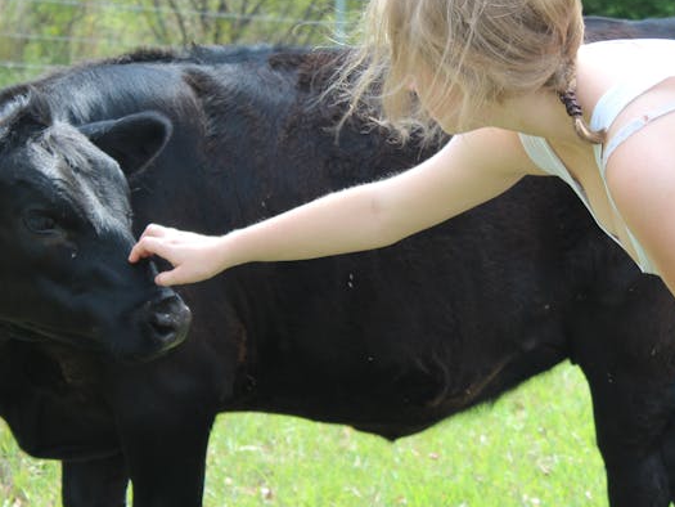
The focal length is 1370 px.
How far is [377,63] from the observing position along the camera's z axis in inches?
120

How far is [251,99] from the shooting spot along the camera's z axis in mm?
4500

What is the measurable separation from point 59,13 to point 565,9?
11.8 m

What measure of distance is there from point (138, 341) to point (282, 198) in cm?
96

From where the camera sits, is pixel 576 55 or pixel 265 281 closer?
pixel 576 55

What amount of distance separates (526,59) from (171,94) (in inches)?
72.8

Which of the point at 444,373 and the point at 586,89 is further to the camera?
the point at 444,373

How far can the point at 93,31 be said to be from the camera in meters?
14.5

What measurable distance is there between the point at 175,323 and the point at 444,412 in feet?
4.45

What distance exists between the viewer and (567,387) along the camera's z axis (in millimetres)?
7580

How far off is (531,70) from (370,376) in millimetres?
1922

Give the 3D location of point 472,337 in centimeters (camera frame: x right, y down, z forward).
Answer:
(45, 28, 452)

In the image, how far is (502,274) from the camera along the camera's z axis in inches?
177

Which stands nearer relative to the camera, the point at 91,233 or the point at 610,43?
the point at 610,43

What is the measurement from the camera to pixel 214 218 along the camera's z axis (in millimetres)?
4331

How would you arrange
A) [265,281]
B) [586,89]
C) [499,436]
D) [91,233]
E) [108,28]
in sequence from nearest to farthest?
[586,89], [91,233], [265,281], [499,436], [108,28]

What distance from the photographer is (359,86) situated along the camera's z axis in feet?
10.3

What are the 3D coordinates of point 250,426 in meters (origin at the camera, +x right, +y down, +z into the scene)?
(-0.43, 0.85, 6.77)

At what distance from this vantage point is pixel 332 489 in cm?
595

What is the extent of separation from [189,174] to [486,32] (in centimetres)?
177

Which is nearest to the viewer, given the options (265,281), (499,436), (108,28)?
(265,281)

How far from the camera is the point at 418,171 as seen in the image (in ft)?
11.3

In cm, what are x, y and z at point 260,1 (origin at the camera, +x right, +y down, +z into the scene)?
(-78, -256, 1404)
